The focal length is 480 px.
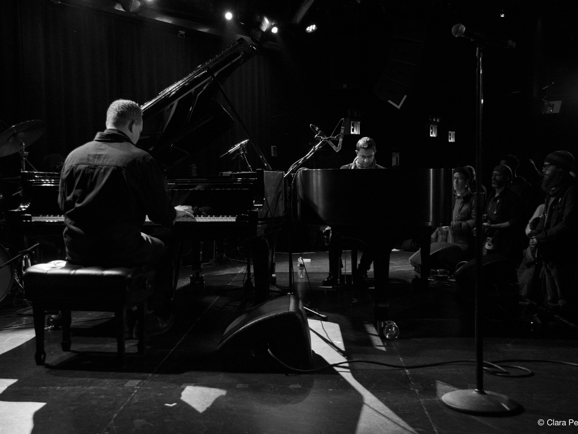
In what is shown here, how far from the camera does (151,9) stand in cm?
710

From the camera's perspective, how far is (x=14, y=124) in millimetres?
5771

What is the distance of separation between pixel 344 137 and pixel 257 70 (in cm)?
218

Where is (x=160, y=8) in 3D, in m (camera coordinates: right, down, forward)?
(-1.92, -3.11, 7.16)

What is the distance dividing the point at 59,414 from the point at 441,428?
1.67m

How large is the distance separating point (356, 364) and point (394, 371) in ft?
0.77

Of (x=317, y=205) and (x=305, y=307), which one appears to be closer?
(x=317, y=205)

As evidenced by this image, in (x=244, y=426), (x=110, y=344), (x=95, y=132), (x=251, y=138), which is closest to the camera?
(x=244, y=426)

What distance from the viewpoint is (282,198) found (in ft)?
14.0

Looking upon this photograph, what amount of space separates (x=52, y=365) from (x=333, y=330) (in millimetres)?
1949

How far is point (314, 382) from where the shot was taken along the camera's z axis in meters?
2.58

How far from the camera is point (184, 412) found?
2.20 metres

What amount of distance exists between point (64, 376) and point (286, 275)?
392 centimetres

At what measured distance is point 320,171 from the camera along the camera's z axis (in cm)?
348

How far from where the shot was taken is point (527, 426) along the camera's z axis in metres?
2.05

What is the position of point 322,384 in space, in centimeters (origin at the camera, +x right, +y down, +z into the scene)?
(18, 88, 255)

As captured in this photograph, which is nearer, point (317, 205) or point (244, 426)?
point (244, 426)

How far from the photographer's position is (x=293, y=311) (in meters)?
2.61

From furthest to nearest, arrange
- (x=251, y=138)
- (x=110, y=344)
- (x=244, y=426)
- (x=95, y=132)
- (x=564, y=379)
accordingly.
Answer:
(x=95, y=132)
(x=251, y=138)
(x=110, y=344)
(x=564, y=379)
(x=244, y=426)

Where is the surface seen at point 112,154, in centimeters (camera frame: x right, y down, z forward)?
(-101, -36, 274)

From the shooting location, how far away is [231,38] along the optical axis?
8.47 metres

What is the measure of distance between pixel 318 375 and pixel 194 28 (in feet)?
22.6

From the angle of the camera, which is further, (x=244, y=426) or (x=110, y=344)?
(x=110, y=344)
